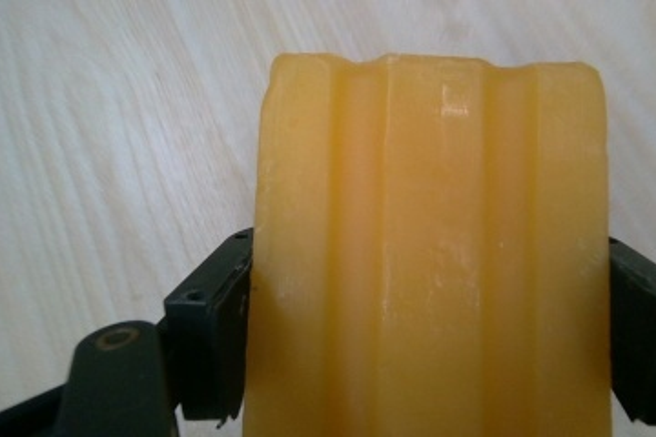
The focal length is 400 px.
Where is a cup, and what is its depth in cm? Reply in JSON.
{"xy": [430, 137], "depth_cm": 7.6}
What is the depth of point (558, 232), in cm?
7.6
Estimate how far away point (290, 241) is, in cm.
7.6
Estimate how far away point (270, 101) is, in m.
0.079
